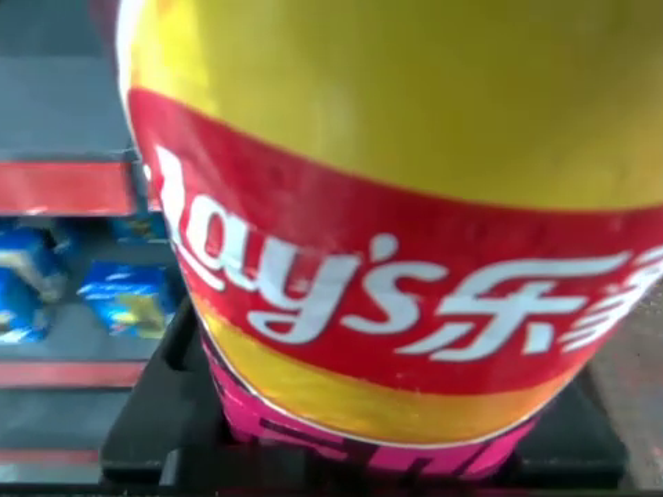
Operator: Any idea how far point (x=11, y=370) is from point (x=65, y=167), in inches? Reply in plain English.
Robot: The distance from point (x=11, y=370) to point (x=65, y=167) is 12.3 in.
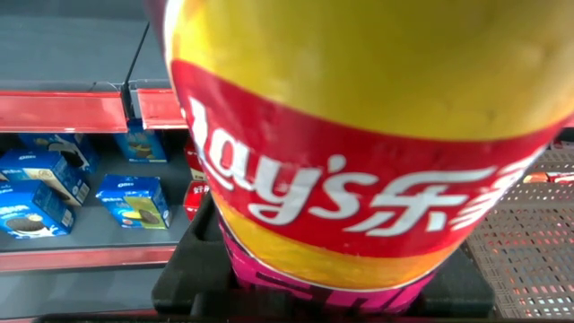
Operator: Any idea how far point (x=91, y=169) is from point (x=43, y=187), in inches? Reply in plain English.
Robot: The distance from point (x=91, y=169) to point (x=43, y=187) is 3.8 in.
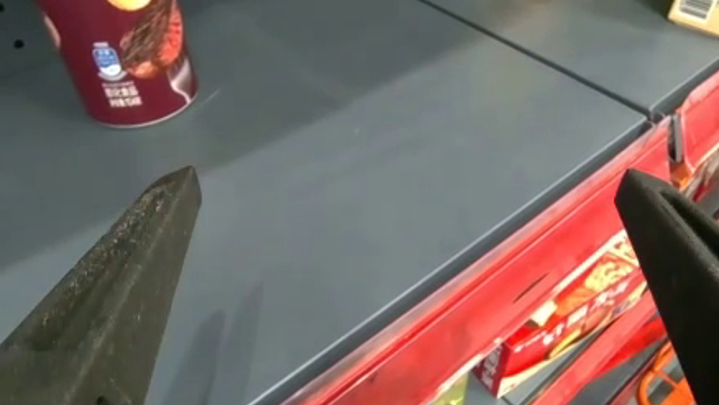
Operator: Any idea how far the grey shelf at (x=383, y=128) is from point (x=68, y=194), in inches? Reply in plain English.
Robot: The distance from the grey shelf at (x=383, y=128) to point (x=68, y=194) is 7.0 in.
